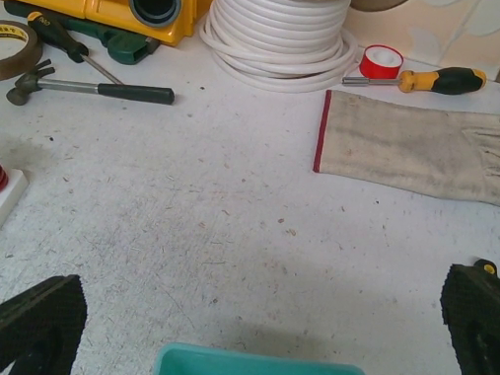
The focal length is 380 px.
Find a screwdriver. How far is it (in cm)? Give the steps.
Pixel: (452, 80)
Opposite edges: (342, 80), (485, 80)
Apparent span = 485 - 342 = 143 px
Actual span ≈ 18.0 cm
Depth = focal length * actual span / apparent span = 380 * 18.0 / 143 = 47.8 cm
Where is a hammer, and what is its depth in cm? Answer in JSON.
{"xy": [32, 82], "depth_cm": 40.2}
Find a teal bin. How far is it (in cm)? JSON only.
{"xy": [187, 370], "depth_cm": 21.3}
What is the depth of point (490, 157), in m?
0.381
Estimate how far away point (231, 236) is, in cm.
32.0
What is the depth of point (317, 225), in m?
0.336
